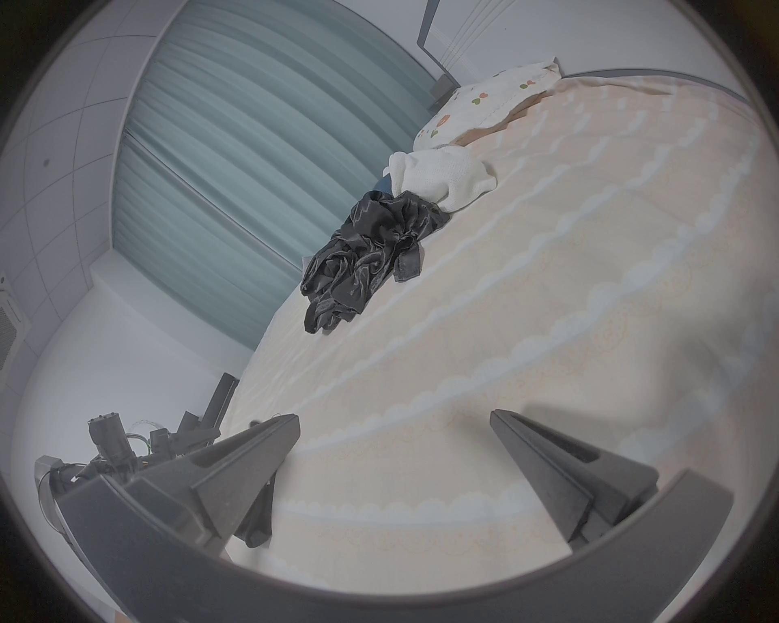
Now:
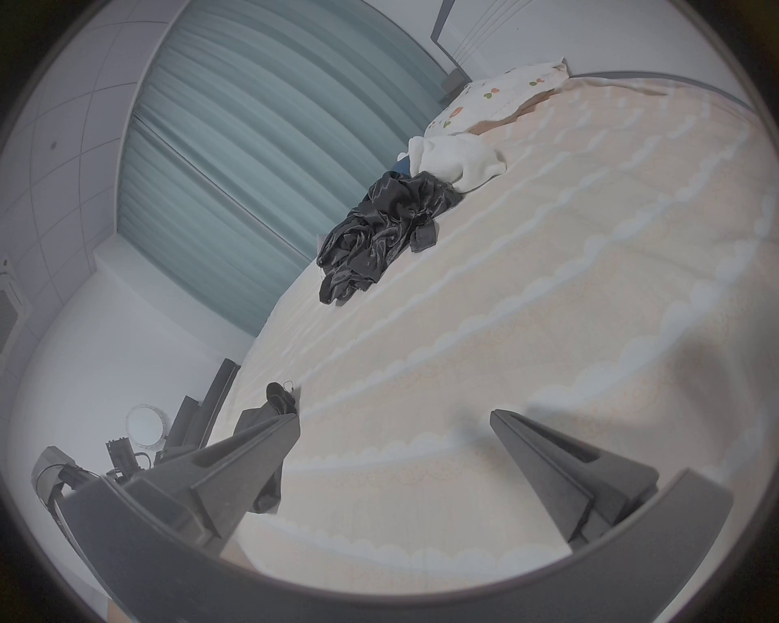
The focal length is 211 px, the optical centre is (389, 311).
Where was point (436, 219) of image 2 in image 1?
[421, 243]
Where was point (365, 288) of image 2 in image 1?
[349, 319]
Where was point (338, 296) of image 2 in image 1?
[323, 325]
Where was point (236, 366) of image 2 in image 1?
[235, 381]
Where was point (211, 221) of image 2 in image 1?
[205, 237]
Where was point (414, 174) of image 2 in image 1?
[396, 194]
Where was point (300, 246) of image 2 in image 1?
[295, 261]
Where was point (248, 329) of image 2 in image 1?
[247, 343]
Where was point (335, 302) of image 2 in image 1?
[321, 330]
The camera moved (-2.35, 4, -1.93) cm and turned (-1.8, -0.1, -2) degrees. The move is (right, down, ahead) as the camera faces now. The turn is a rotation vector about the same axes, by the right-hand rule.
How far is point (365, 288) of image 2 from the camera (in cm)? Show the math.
Match in image 1: (349, 319)
Lens distortion: small
With the camera's turn undone = (349, 319) rotated by (1.8, 0.1, 2) degrees = (349, 311)
Shift in y = 311 − 288 = 23 px
Pixels from centre = 311 − 311 = 0 px
Depth = (focal length × move down − pixels from centre × move ahead) / shift = (211 × 4 − 0 × (-1.93)) / 23 = (844 − 0) / 23 = 844 / 23 = 36.7 cm
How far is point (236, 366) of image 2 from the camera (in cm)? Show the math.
Match in image 1: (235, 381)
Lens distortion: too large to triangulate
Depth ≈ 225.5 cm
